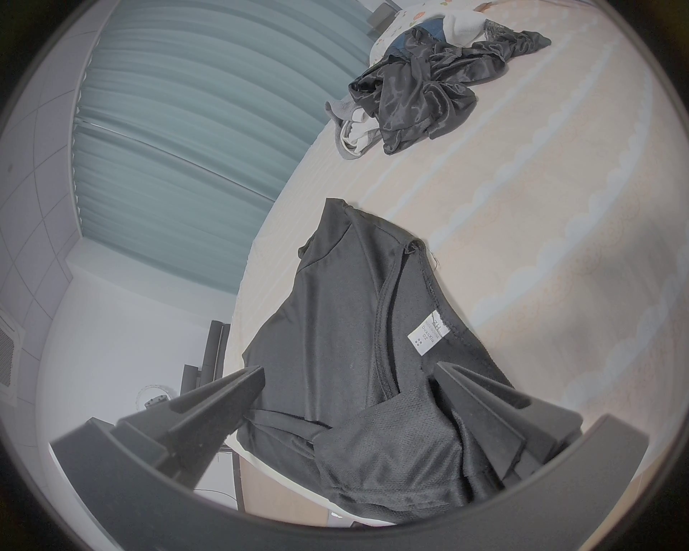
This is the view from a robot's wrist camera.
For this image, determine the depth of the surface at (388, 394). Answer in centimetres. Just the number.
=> 13.8
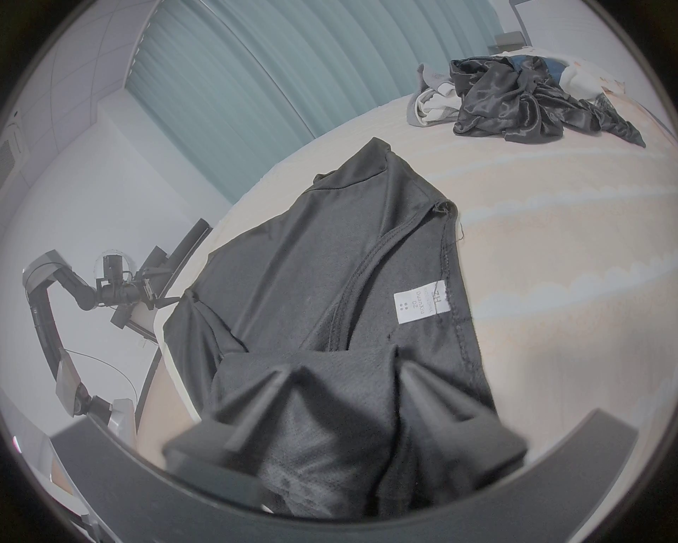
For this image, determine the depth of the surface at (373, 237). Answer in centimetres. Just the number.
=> 15.5
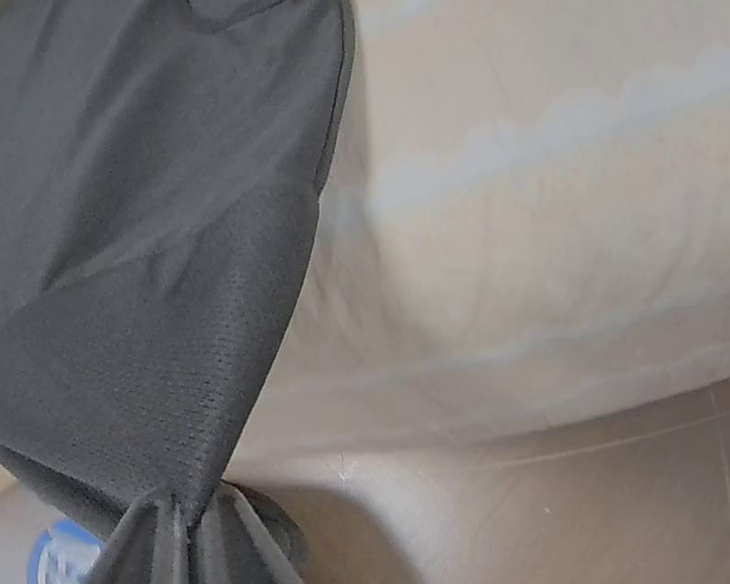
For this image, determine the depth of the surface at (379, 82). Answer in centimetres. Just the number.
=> 17.0
